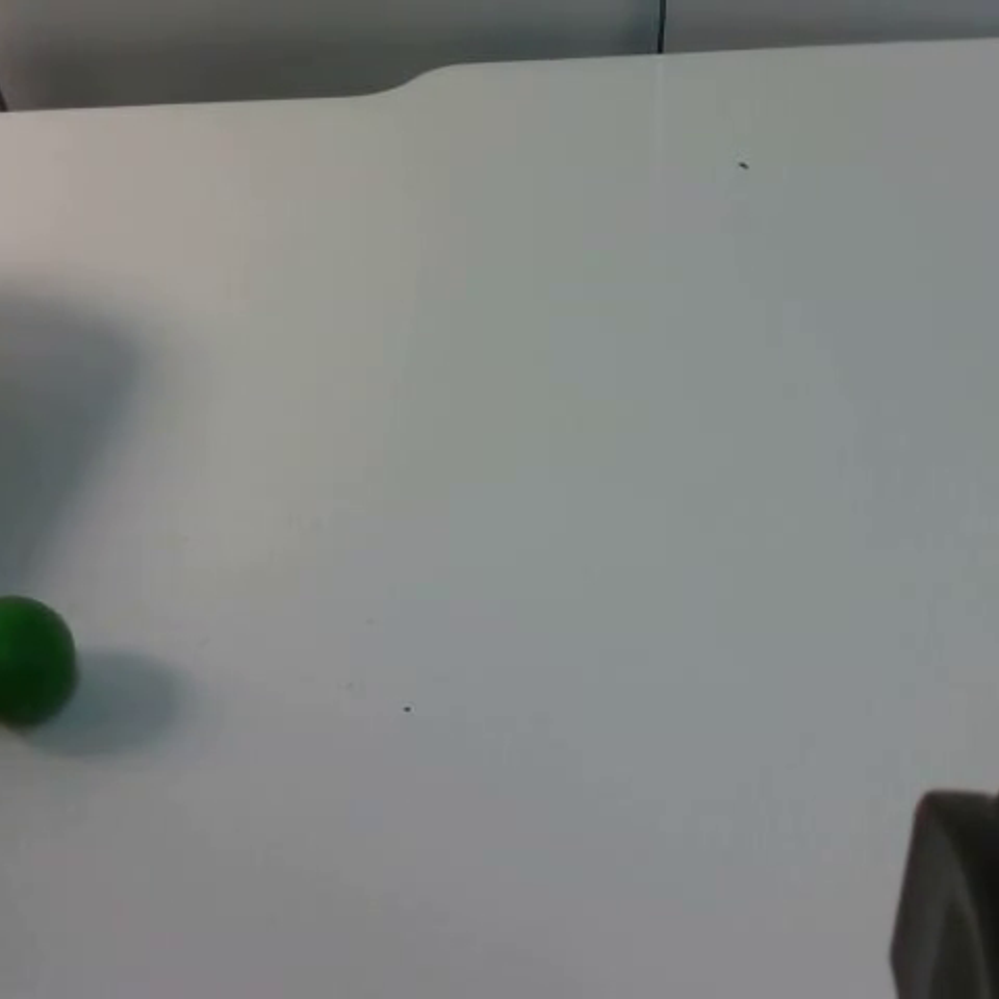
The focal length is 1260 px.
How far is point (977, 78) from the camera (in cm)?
71.2
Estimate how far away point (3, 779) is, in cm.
44.5
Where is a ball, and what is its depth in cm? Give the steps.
Pixel: (9, 654)
Edges: (8, 598), (8, 723)
Apparent size = 723 - 598 = 125 px
Real size ≈ 4.4 cm
Distance = focal length * real size / apparent size = 1260 * 4.4 / 125 = 44.4 cm
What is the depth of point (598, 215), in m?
0.644
